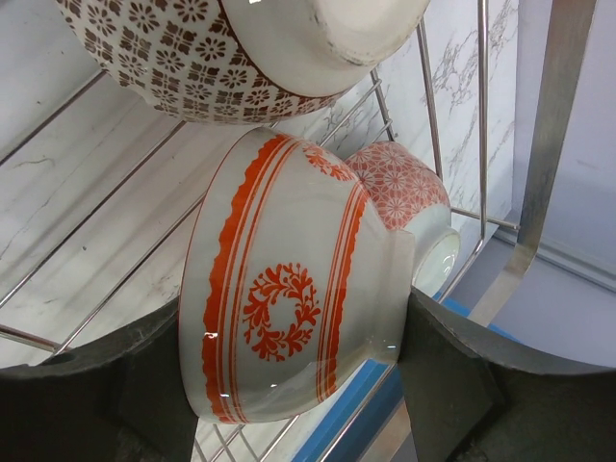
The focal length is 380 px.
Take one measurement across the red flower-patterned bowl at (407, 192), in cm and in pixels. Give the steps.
Actual span ≈ 9.0 cm
Edges: (378, 143), (449, 274)
Span in the image = √((449 − 378)² + (274 − 143)²) = 149 px
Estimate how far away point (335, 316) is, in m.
0.100
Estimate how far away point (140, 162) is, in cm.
16.1
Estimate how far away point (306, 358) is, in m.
0.099
